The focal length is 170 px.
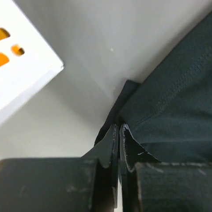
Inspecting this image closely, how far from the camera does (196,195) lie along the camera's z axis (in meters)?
0.029

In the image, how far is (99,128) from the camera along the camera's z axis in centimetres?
17.5

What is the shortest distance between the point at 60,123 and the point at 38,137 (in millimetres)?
41

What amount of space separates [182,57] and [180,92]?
2.6cm

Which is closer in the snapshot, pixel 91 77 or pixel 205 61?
pixel 205 61

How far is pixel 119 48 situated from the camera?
0.125m

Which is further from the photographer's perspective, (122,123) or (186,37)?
(122,123)

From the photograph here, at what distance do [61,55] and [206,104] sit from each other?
119mm

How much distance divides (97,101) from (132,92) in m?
0.035

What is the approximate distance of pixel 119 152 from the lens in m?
0.089

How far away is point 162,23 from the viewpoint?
10.9cm

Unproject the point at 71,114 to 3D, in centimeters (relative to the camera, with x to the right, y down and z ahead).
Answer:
(-3.3, 0.8, 17.2)

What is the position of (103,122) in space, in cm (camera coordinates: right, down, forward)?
(-0.2, 1.6, 16.9)

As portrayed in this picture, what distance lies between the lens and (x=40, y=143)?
0.693ft

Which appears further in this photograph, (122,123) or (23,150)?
(23,150)

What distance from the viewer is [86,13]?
11.7 cm

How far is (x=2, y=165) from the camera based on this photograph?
3.6 cm
